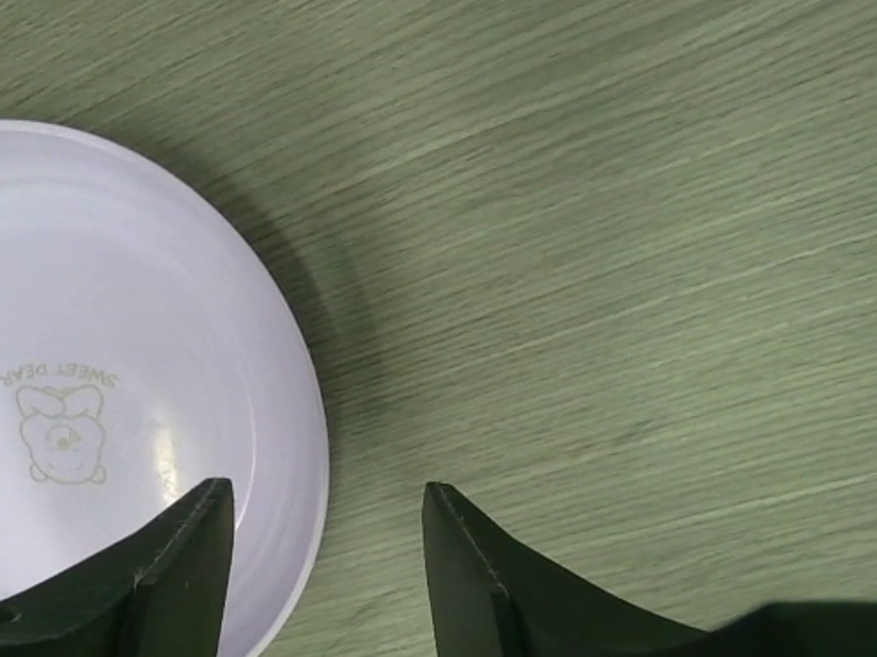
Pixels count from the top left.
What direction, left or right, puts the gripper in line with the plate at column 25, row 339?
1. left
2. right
1
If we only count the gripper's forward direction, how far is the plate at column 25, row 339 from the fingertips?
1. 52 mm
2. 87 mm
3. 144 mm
2
